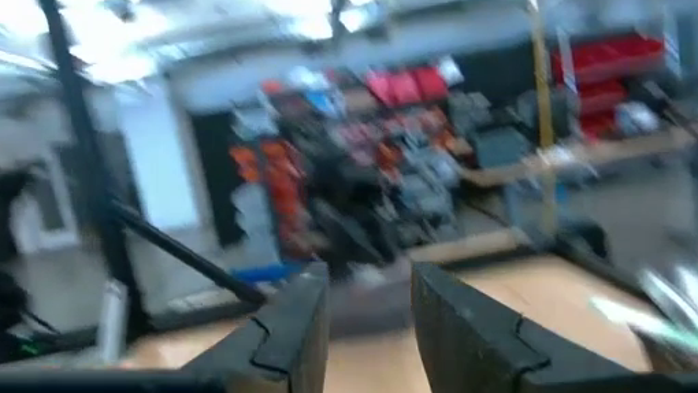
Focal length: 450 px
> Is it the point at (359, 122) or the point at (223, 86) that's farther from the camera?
point at (223, 86)
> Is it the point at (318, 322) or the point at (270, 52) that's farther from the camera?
point at (270, 52)
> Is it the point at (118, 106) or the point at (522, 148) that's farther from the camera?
point at (118, 106)
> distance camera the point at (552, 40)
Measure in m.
4.76
